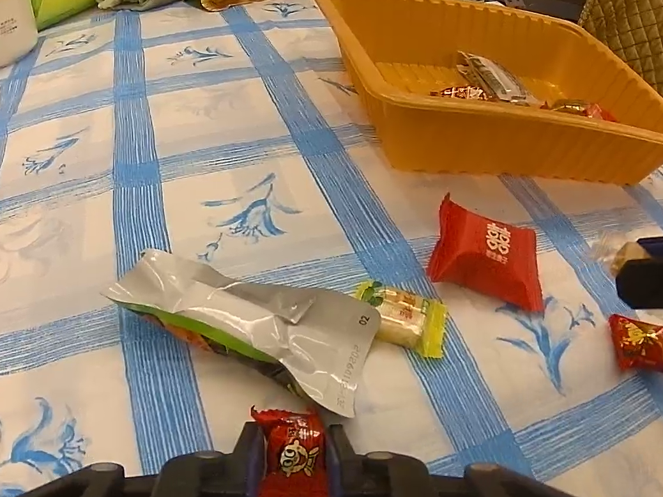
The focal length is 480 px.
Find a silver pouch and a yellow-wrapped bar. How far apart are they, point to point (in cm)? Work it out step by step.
Silver pouch: pixel (244, 323), depth ≈ 18.5 cm
Yellow-wrapped bar: pixel (405, 317), depth ≈ 20.2 cm
Gap in the image plane ≈ 6.7 cm
Depth gap = 20.2 − 18.5 = 1.7 cm
Straight-line distance = √(gap in the image plane² + depth gap²) = √(6.7² + 1.7²) = 6.9 cm
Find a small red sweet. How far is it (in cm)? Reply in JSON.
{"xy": [644, 344], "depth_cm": 19.3}
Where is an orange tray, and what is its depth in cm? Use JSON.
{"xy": [467, 125], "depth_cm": 23.7}
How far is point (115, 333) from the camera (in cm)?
20.5
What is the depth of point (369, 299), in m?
0.208
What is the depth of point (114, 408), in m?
0.185
